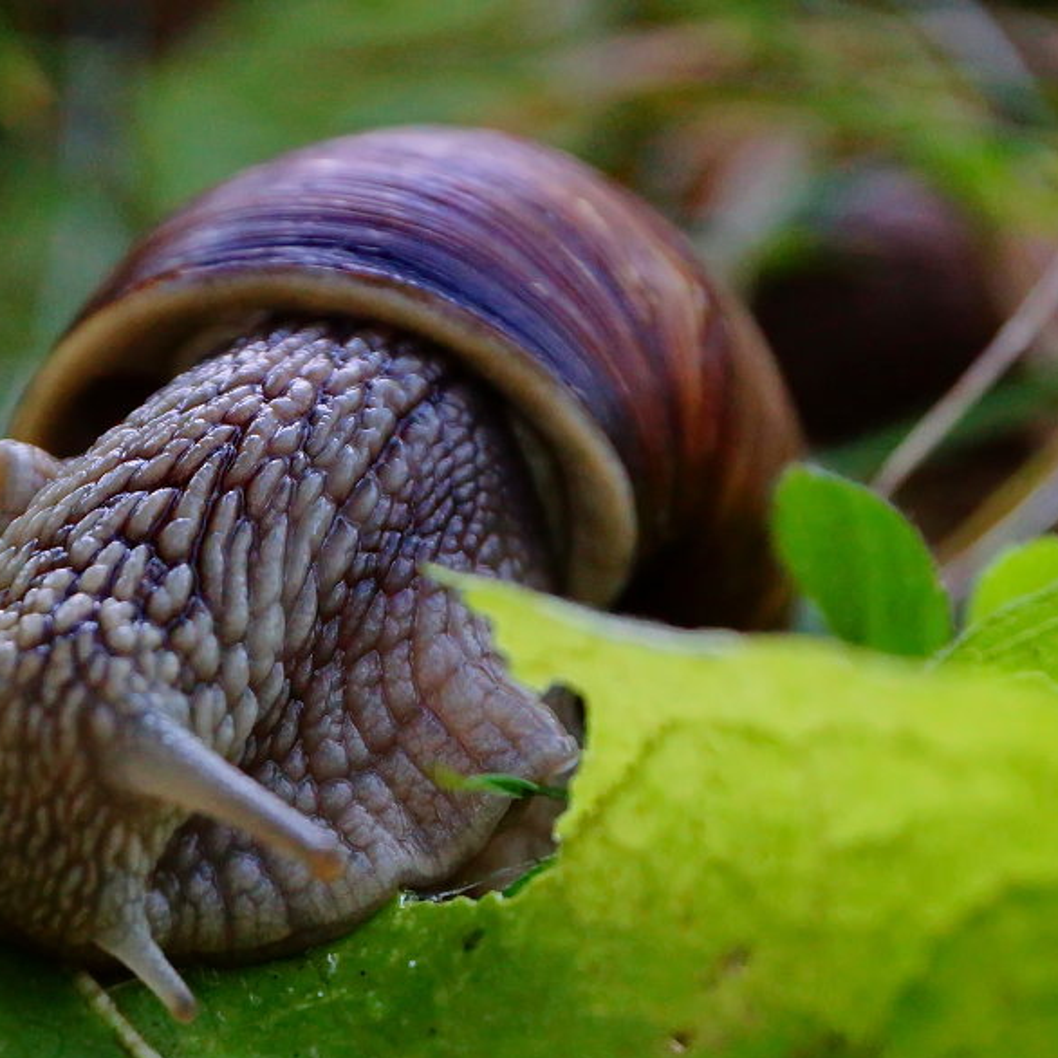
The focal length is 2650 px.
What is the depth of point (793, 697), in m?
0.093
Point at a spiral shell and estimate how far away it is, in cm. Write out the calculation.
Pixel: (510, 315)
Edges: (159, 226), (795, 450)
Span in pixels = sqrt((795 - 159)^2 + (450 - 226)^2) = 674 px
Real span ≈ 3.5 cm
Distance = focal length * real span / span in pixels = 2650 * 3.5 / 674 = 13.8 cm
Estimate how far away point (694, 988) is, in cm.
10.0
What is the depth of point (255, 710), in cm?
12.0
